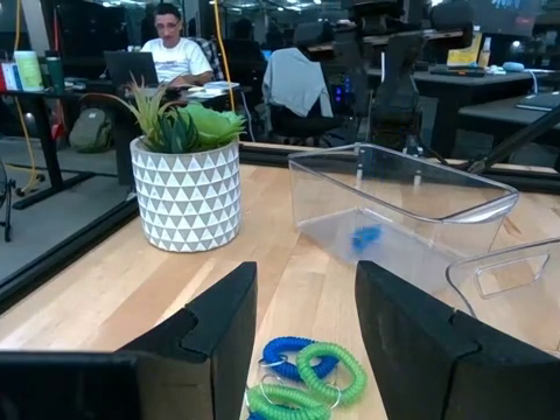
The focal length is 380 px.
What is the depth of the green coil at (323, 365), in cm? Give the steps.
Actual span ≈ 5.2 cm
Edge pixels: (305, 347), (357, 399)
Span in the image = √((357 - 305)² + (399 - 347)²) = 74 px
Depth = focal length · actual span / span in the image = 380 · 5.2 / 74 = 26.7 cm
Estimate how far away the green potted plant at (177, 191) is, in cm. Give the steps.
Actual span ≈ 17.0 cm
Edge pixels: (176, 251), (180, 108)
Span in the image = √((180 - 176)² + (251 - 108)²) = 143 px
Depth = focal length · actual span / span in the image = 380 · 17.0 / 143 = 45.2 cm
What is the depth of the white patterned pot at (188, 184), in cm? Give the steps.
Actual span ≈ 12.2 cm
Edge pixels: (138, 195), (239, 195)
Span in the image = 239 - 138 = 101 px
Depth = focal length · actual span / span in the image = 380 · 12.2 / 101 = 45.9 cm
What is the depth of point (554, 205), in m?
0.626
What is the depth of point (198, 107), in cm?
47.7
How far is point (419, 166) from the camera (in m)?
0.493
